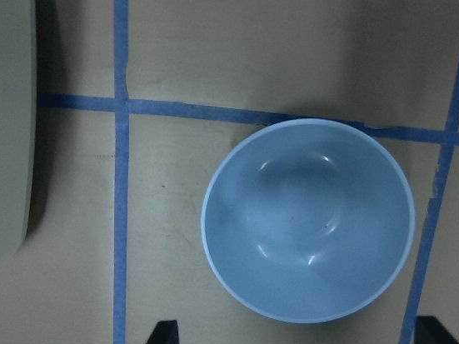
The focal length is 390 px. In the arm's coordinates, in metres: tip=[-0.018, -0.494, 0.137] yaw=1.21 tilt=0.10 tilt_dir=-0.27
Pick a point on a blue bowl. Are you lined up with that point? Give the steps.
Blue bowl: pixel (308, 219)
Spot straight below the gripper: (279, 223)
Gap right in the image: about 0.023 m
Gap up in the image: about 0.002 m
Image right, in the arm's axes = (cos(yaw), sin(yaw)) = (cos(1.21), sin(1.21)) = (0.353, 0.936)
Image up, in the arm's axes = (-sin(yaw), cos(yaw)) = (-0.936, 0.353)
Move = gap right * image right + gap up * image up = 0.023 * (0.353, 0.936) + 0.002 * (-0.936, 0.353) = (0.006, 0.022) m
New position = tip + move = (-0.018, -0.494) + (0.006, 0.022) = (-0.012, -0.472) m
Distance to move = sqrt(0.006^2 + 0.022^2) = 0.023 m
Lined up (within 0.02 m)? 0.023 >= 0.02, so no
